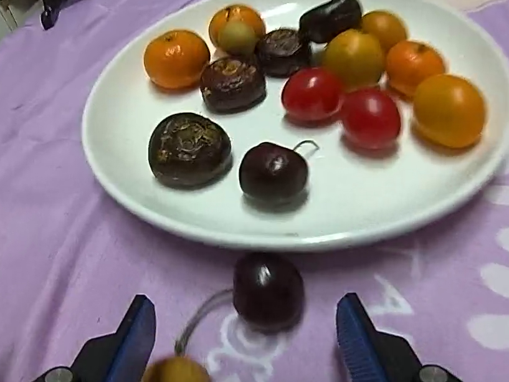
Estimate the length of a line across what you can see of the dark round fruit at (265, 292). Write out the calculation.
Physical size ~ 2.6 cm
Edge pixels: (233, 292), (304, 292)
Size in pixels = 304 - 233 = 71 px
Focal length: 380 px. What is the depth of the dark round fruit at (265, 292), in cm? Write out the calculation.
Depth = focal length * physical size / size in pixels = 380 * 2.6 / 71 = 13.9 cm
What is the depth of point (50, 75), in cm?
32.5
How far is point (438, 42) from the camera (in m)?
0.220
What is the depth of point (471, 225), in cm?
15.6
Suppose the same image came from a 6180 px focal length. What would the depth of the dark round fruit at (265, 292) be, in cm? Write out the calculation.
Depth = focal length * physical size / size in pixels = 6180 * 2.6 / 71 = 226.3 cm
